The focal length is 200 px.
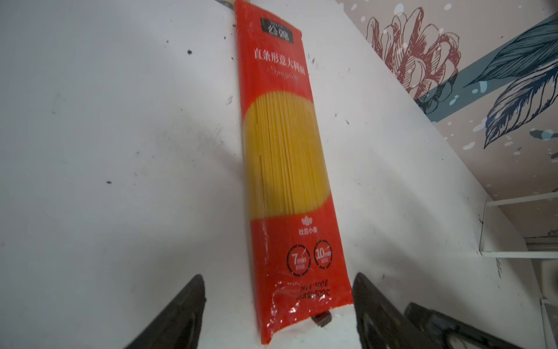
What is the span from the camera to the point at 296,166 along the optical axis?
6.83 inches

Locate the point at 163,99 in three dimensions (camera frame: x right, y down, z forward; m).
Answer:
(-0.091, -0.053, 0.156)

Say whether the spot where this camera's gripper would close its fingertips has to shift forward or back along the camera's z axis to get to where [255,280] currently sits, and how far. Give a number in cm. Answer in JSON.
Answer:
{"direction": "forward", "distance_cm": 5.6}

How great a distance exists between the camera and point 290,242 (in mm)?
151

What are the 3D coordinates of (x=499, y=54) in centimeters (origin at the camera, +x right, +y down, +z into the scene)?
(45.1, -21.9, 39.8)

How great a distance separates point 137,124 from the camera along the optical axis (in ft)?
0.461

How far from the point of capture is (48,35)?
0.129 m

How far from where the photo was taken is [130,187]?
12.7cm

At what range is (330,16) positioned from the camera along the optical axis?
1.201 ft

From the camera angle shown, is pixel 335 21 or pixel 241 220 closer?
pixel 241 220

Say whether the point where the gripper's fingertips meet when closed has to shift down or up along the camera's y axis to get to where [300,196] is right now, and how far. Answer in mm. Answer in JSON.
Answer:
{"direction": "up", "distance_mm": 30}

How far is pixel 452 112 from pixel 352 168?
443 millimetres

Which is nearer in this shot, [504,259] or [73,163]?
[73,163]

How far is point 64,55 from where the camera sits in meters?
0.130

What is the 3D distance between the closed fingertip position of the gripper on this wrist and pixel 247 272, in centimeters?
6.4

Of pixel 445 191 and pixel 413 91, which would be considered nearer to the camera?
pixel 445 191

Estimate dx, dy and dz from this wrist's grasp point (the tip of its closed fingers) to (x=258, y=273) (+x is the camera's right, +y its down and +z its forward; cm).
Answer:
(-1.4, 2.0, 5.0)

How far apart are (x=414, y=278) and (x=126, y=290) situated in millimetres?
310

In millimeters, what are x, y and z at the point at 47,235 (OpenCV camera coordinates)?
(-120, 32, 102)

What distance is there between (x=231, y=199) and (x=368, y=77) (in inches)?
13.91

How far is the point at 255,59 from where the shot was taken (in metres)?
0.188

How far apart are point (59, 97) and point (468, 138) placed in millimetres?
763

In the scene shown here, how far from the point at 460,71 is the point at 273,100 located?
0.508 m

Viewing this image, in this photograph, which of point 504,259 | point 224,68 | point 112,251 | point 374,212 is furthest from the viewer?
point 504,259

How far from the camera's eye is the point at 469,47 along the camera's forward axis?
0.407 m

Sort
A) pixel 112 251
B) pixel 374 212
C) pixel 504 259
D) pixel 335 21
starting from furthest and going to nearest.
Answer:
1. pixel 504 259
2. pixel 335 21
3. pixel 374 212
4. pixel 112 251

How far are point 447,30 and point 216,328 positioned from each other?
0.599 meters
